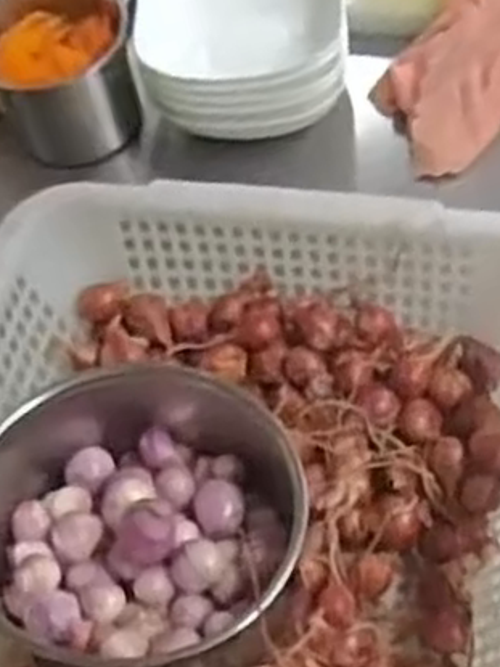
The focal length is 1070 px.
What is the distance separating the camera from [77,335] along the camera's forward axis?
0.704 meters

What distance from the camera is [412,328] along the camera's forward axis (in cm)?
68.2

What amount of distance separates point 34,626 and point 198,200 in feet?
0.877

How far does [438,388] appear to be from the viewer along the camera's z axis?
0.656m

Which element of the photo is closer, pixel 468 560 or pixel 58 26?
pixel 468 560

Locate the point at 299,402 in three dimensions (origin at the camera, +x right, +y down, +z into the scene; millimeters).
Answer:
(31, 43, 665)

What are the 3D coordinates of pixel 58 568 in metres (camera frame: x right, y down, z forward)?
(-0.102, 0.126, 0.579)

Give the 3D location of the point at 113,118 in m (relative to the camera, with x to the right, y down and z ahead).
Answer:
(-0.101, -0.161, 0.860)

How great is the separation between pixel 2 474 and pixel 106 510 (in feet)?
0.267

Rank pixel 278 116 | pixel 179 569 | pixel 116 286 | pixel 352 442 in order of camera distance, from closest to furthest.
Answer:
1. pixel 179 569
2. pixel 352 442
3. pixel 116 286
4. pixel 278 116

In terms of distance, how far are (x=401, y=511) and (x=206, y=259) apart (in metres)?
0.204

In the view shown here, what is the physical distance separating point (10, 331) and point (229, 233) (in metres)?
0.142

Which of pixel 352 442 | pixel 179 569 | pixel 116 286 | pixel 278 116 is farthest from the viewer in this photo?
pixel 278 116

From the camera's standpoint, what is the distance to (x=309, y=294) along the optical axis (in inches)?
27.03

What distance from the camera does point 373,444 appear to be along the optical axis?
0.636 metres

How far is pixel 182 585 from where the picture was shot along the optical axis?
0.574 meters

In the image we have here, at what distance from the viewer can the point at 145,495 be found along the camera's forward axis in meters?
0.596

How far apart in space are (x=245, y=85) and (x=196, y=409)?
0.263m

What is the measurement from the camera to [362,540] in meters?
0.629

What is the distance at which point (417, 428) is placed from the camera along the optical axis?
642mm

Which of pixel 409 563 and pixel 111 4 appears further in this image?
pixel 111 4

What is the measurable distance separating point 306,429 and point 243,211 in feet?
0.446

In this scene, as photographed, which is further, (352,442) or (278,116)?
(278,116)
